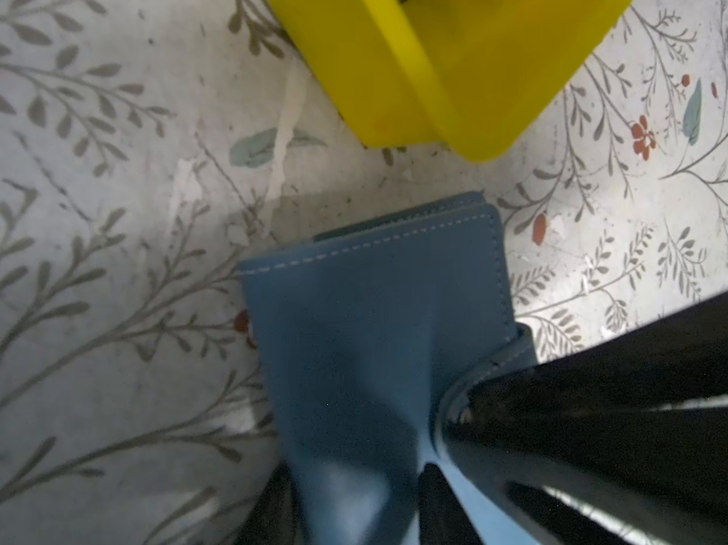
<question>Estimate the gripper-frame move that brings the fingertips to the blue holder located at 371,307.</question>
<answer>right: 0.004 m, up: 0.042 m, forward: 0.009 m</answer>
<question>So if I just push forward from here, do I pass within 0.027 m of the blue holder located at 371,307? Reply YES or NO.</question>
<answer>NO</answer>
